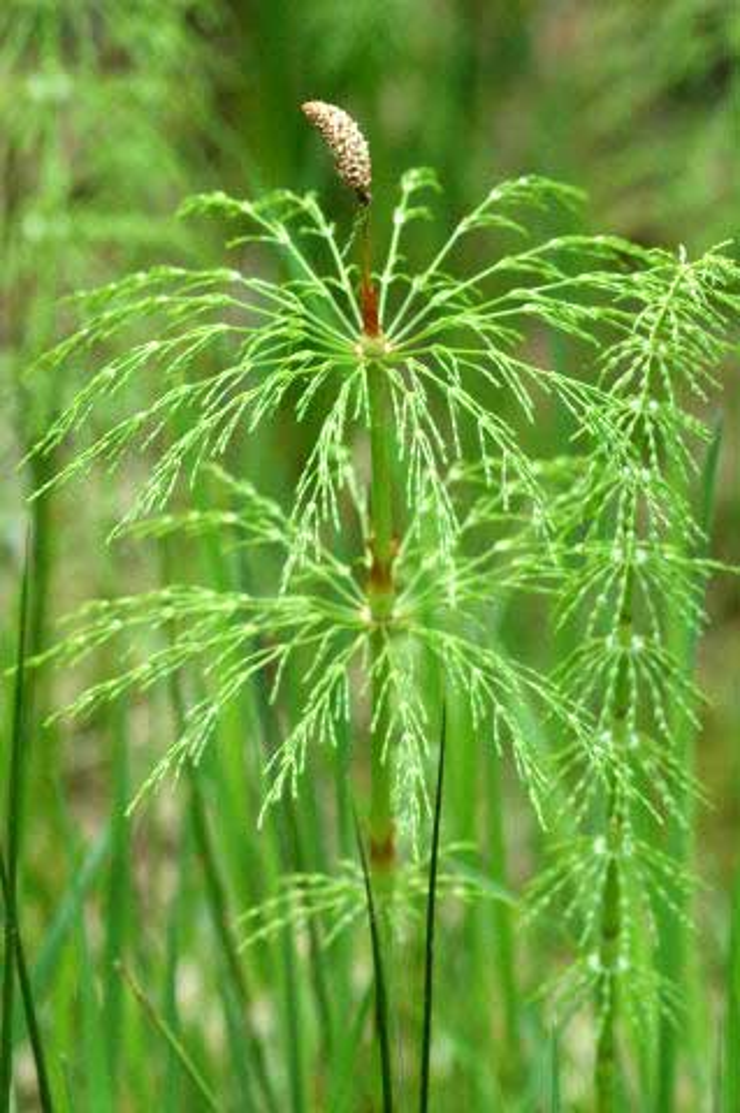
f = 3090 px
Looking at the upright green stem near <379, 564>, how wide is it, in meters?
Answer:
0.004
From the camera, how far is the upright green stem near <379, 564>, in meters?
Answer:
0.656
